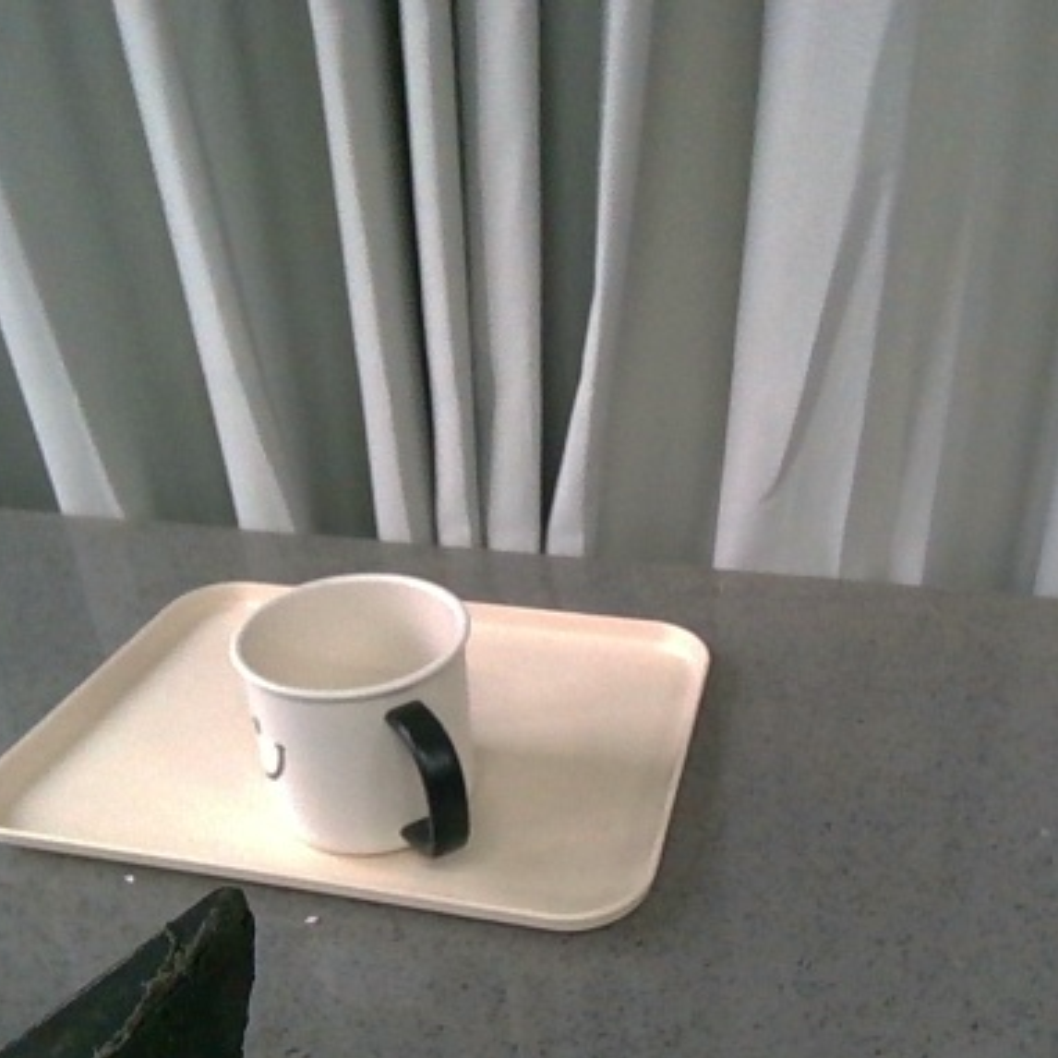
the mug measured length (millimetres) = 117
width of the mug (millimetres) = 82
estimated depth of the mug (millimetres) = 477
